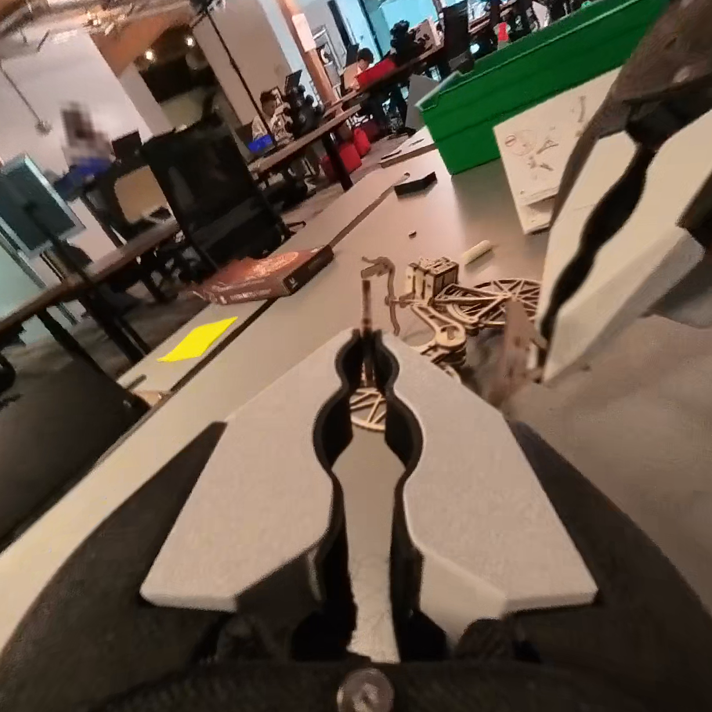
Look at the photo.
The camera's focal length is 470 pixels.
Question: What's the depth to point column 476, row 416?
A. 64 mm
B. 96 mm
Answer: B

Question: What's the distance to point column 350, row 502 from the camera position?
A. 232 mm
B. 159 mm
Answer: A

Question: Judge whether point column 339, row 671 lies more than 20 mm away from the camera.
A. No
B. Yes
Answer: B

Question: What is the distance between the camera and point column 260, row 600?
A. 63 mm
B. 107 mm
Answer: A

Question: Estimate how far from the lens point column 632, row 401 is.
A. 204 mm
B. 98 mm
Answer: A

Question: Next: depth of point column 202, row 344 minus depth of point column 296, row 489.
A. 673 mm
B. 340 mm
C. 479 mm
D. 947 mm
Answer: C

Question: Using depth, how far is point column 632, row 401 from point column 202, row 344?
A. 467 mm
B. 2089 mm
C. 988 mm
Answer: A

